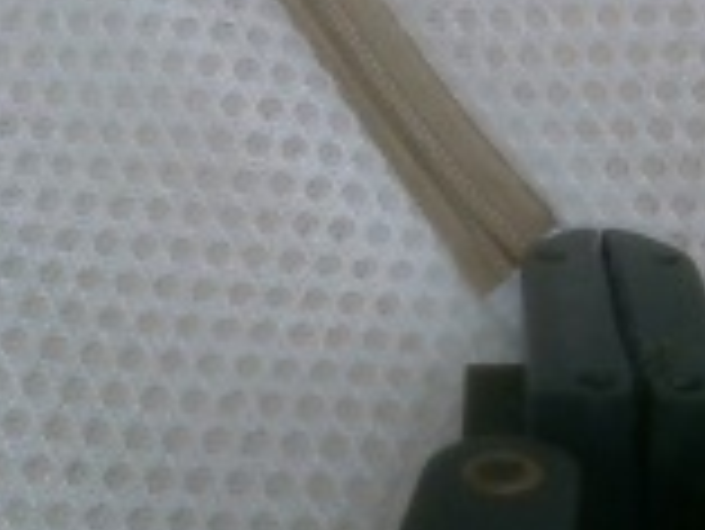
- how much behind the spot at pixel (617, 500) is the spot at pixel (38, 361)
- approximately 1.1 inches
- Need depth of the spot at pixel (154, 343) from the camera.
- approximately 3.7 inches
- what depth is the spot at pixel (621, 20) at
- approximately 3.7 inches
- I want to know how far the spot at pixel (244, 177) is from the camera.
- approximately 3.8 inches
- What is the depth value of the spot at pixel (51, 42)?
- approximately 4.1 inches
